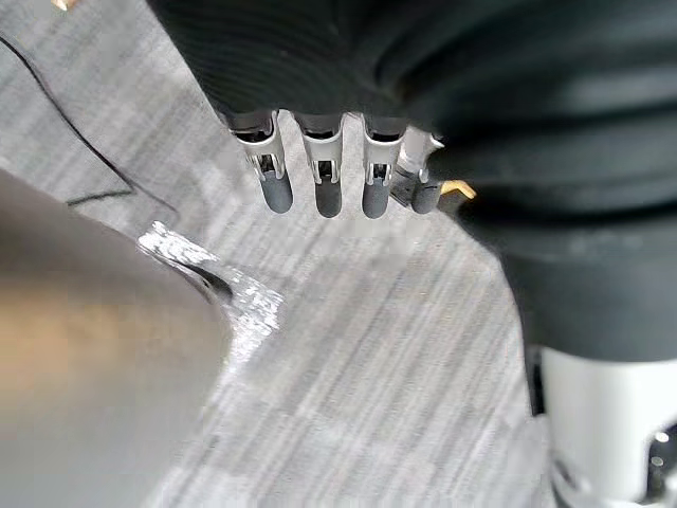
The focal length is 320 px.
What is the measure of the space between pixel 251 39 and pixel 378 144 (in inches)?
3.18

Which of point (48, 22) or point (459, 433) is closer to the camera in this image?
point (48, 22)

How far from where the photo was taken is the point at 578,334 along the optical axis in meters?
0.058

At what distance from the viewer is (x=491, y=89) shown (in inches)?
1.90

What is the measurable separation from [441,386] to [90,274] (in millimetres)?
648

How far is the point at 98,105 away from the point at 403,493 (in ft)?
2.888

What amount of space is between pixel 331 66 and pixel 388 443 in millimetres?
691

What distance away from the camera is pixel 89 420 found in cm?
13.0

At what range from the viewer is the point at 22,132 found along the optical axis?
490 millimetres

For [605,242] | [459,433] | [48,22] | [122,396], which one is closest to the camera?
[605,242]

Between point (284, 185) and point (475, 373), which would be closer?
point (284, 185)

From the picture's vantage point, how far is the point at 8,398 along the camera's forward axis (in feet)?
0.322

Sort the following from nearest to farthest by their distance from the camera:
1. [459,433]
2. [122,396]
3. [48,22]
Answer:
[122,396] → [48,22] → [459,433]

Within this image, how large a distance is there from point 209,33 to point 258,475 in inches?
25.92

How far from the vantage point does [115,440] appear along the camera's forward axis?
5.90 inches

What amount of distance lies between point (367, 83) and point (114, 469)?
0.200 meters

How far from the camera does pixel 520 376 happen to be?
0.722 meters

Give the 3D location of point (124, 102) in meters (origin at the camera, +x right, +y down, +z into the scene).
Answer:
(-0.358, -0.263, 0.504)

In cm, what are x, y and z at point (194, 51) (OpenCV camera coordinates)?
(-3.4, -4.7, 7.0)

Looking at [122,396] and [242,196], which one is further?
[242,196]

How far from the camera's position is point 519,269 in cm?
6.1

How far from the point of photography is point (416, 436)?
2.120 feet

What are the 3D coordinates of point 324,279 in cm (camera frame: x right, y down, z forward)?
(-4.5, 2.4, 58.1)
